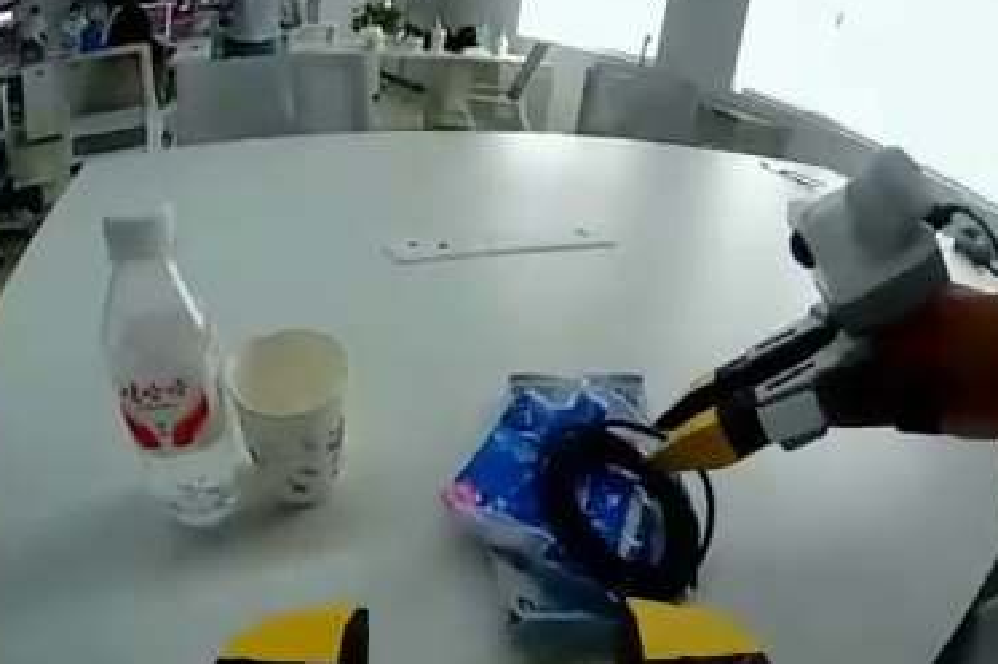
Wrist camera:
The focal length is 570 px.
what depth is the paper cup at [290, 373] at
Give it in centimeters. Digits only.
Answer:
29.5
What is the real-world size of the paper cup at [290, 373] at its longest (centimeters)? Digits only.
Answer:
9.5
